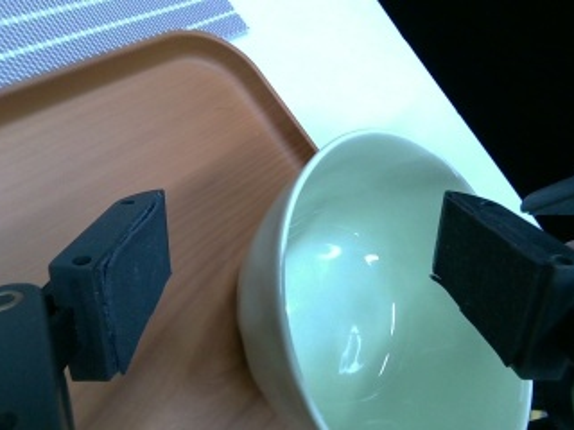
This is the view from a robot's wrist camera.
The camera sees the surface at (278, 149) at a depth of 0.201 meters.
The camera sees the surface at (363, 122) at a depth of 0.249 meters.
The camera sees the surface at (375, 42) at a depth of 0.286 meters.
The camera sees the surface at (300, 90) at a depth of 0.227 meters.
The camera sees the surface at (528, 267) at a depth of 0.075 meters.
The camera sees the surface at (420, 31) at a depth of 0.354 meters.
